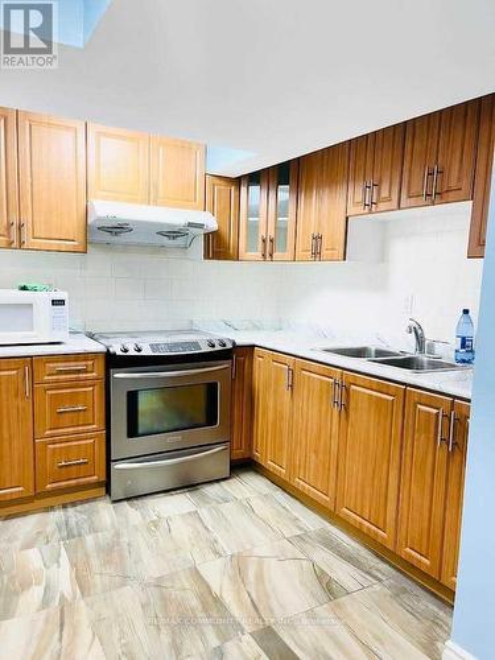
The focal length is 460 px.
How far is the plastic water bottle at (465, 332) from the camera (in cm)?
243.2
